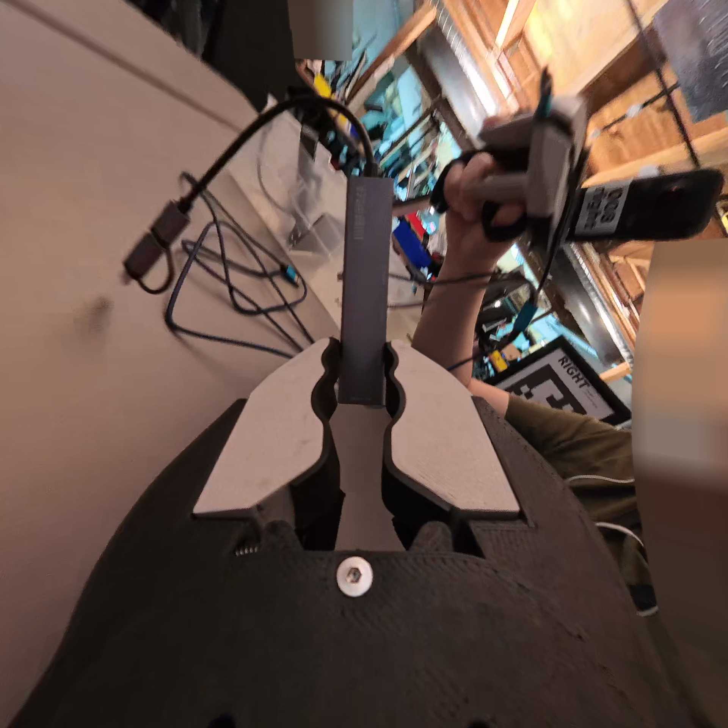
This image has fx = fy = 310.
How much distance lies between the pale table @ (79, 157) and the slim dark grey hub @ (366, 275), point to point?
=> Roughly 24.5 centimeters.
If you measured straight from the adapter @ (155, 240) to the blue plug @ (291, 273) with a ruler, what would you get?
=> Roughly 24.1 centimeters.
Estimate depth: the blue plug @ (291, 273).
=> Roughly 39.4 centimeters.
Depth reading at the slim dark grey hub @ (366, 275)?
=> Roughly 14.0 centimeters.
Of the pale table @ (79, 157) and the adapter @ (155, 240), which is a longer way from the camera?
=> The pale table.
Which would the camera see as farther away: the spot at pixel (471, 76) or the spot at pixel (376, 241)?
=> The spot at pixel (471, 76).
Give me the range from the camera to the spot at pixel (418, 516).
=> Roughly 6.9 centimeters.
